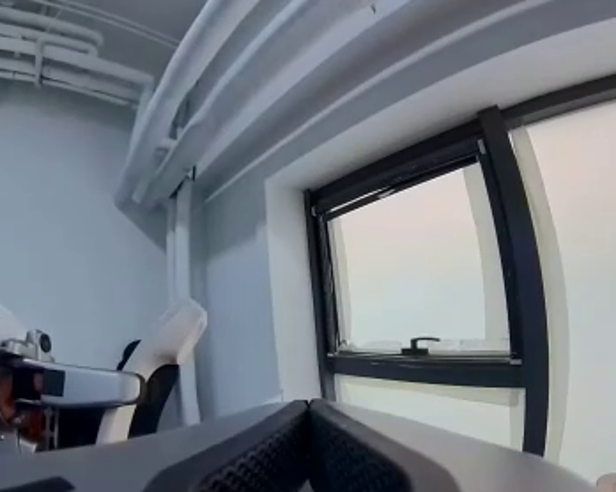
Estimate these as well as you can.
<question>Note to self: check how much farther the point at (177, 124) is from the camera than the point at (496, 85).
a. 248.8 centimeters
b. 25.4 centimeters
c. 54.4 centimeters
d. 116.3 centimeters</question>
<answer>d</answer>
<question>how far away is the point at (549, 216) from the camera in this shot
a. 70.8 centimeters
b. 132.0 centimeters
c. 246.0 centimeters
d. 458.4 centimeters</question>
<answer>a</answer>
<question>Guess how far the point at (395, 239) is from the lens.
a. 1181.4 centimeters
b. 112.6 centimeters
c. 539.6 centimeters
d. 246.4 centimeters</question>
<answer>b</answer>
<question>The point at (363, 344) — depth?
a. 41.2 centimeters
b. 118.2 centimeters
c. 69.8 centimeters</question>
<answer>b</answer>
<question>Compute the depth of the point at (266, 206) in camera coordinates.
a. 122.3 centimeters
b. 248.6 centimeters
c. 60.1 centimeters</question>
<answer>a</answer>
